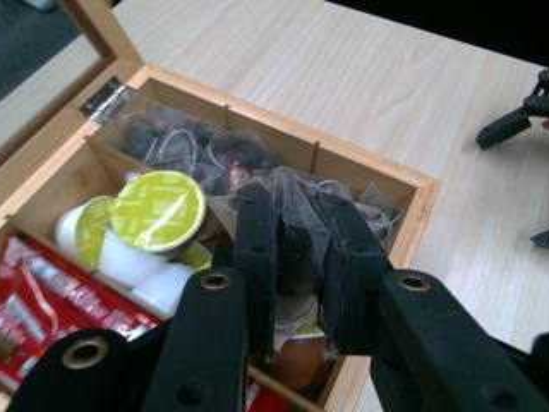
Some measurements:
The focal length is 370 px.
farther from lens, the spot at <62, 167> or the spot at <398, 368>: the spot at <62, 167>
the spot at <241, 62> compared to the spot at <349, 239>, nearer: the spot at <349, 239>
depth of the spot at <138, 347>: 6.5 cm
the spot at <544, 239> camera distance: 27.4 cm
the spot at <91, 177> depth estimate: 26.7 cm
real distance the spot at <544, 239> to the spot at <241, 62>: 31.7 cm
